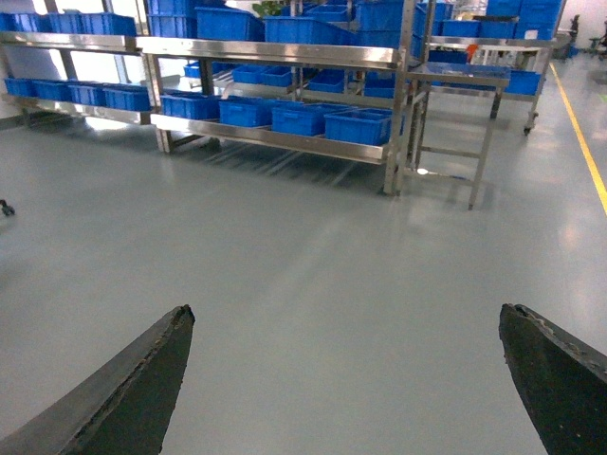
Q1. Depth to the spot at pixel (x=220, y=39), please.
A: 3.8 ft B: 7.8 ft
A1. B

Q2. How far is the spot at pixel (x=152, y=28) to the spot at pixel (x=403, y=38)?
A: 5.6 ft B: 2.8 ft
A2. A

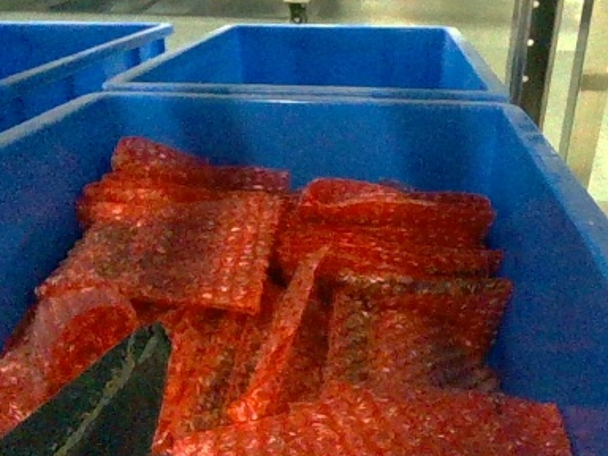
Q3. Depth to the spot at pixel (x=442, y=37), please.
A: 5.2 ft B: 15.4 ft C: 9.0 ft D: 3.0 ft
A3. D

Q4. How far is the spot at pixel (x=22, y=108) to the spot at pixel (x=94, y=65)?
A: 0.5 ft B: 1.1 ft C: 0.3 ft
A4. A

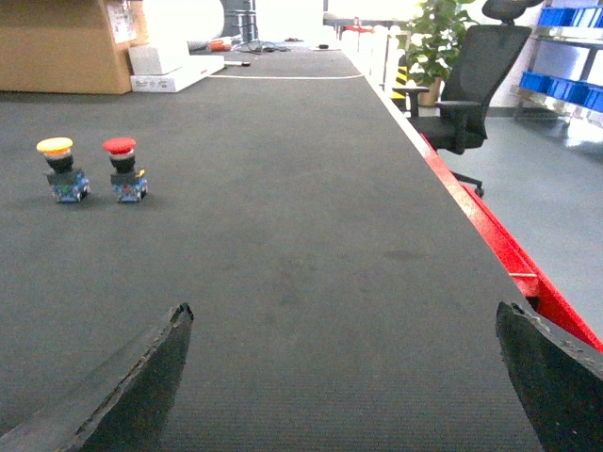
Q5. Depth to the spot at pixel (x=120, y=121), please.
A: 1.7 ft B: 7.6 ft C: 2.9 ft D: 4.7 ft
A5. C

Q6. How far is the spot at pixel (x=363, y=302) to the spot at pixel (x=513, y=243)?
A: 0.4 ft B: 0.7 ft
A6. B

